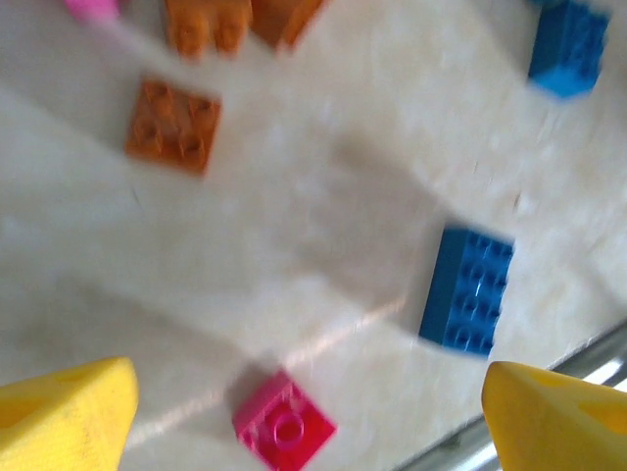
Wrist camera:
So how far away from us is the orange-brown lego seen at 174,122 in this picture (centimeters)? Round it.
15 centimetres
Estimate, in the real 3D scene, the distance from the orange-brown lego seen at 174,122 to the orange lego seen at 199,24. Answer in centimeters. Round it.
4 centimetres
5 centimetres of clearance, enough for the orange-brown lego seen at 174,122? Write 1 for yes and 0 for no.
1
